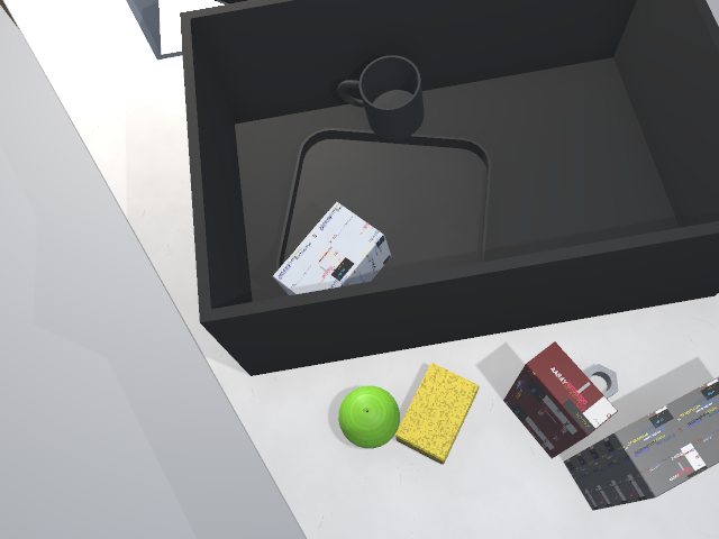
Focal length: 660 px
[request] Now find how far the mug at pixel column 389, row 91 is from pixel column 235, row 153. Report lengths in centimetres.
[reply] 23.9 centimeters
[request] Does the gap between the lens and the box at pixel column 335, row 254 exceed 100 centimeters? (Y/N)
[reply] N
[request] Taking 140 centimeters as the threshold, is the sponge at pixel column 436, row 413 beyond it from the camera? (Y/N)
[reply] N
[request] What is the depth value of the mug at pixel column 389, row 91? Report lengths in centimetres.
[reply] 95.6 centimeters
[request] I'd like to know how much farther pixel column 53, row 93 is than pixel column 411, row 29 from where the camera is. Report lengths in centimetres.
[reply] 124.4 centimeters
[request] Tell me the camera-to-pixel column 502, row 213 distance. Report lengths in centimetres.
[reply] 90.9 centimeters
